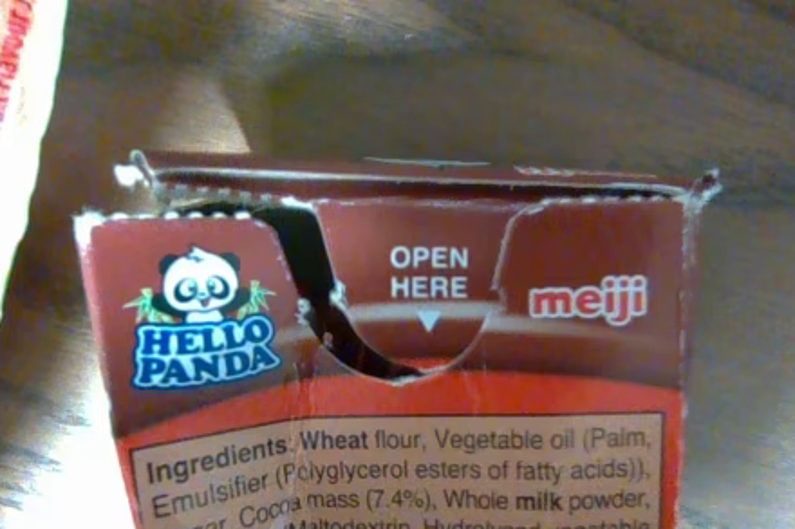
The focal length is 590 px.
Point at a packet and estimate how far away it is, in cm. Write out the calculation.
Position in the image: (389, 325)
Edge pixels: (111, 399), (681, 416)
Span in the image = sqrt((681 - 111)^2 + (416 - 399)^2) = 570 px
Actual span: about 5.5 cm
Depth = focal length * actual span / span in the image = 590 * 5.5 / 570 = 5.7 cm
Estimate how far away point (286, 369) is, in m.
0.055
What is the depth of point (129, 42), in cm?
9.0
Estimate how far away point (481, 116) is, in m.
0.093
